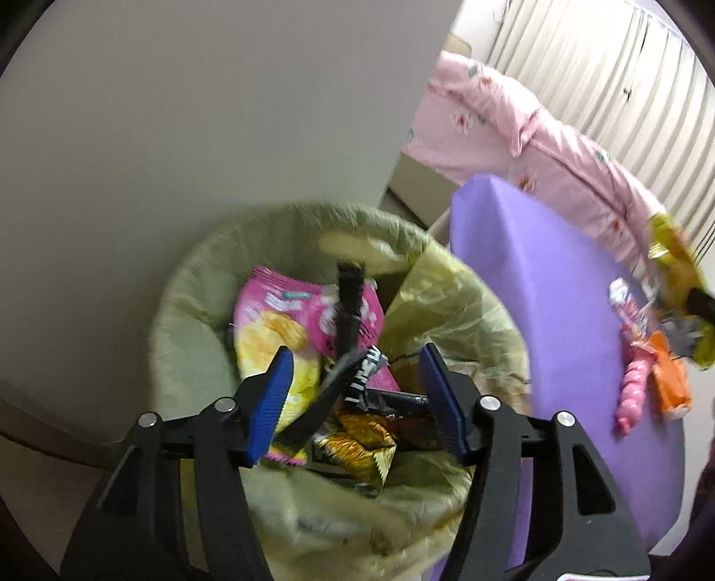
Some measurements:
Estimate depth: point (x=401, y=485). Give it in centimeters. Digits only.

11.5

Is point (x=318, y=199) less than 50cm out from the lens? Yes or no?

yes

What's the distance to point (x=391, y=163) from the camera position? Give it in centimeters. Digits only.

21.9

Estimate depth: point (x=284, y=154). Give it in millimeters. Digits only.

159

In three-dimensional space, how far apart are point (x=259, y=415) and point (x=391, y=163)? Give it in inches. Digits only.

8.4

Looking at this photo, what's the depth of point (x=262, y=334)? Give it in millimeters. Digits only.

146

